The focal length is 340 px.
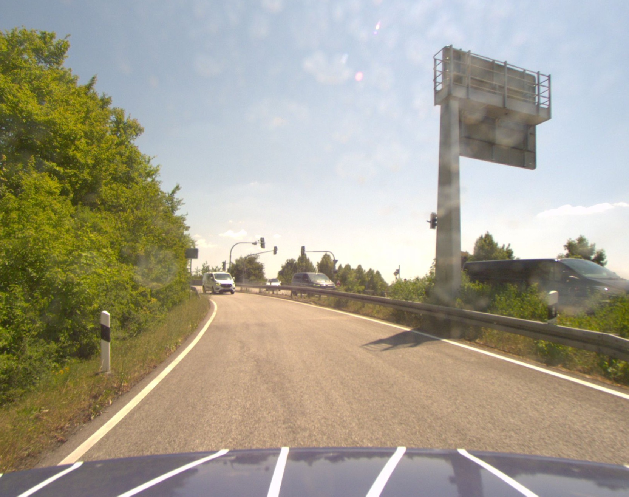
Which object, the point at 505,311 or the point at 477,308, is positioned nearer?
the point at 505,311

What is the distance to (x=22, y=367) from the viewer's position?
4243 mm

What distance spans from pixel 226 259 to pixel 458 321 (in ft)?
115

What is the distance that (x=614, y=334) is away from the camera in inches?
251

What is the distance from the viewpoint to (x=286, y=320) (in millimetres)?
12503

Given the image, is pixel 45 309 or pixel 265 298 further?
pixel 265 298

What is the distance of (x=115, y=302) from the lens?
797 centimetres

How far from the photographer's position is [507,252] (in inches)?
2113

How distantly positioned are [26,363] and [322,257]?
239 ft

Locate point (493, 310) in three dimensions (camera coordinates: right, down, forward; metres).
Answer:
(4.19, 1.50, 8.42)

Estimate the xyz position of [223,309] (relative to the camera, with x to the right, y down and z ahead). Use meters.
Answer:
(-4.55, 3.04, 16.52)

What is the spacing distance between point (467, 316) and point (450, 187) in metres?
3.86

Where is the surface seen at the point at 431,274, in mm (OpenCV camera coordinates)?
(3662, 868, 11266)

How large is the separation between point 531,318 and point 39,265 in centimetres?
966

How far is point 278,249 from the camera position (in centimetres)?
5677

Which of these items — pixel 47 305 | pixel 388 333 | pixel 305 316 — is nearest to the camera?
pixel 47 305

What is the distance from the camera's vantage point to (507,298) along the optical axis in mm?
8676

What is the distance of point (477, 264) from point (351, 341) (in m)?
42.3

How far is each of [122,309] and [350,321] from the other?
7.23 m

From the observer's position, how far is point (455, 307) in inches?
401

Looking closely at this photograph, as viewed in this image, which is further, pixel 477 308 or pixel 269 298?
pixel 269 298

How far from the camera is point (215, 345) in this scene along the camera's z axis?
810cm

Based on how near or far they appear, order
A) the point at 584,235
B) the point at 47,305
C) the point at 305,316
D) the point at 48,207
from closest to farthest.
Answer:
the point at 47,305 → the point at 48,207 → the point at 305,316 → the point at 584,235
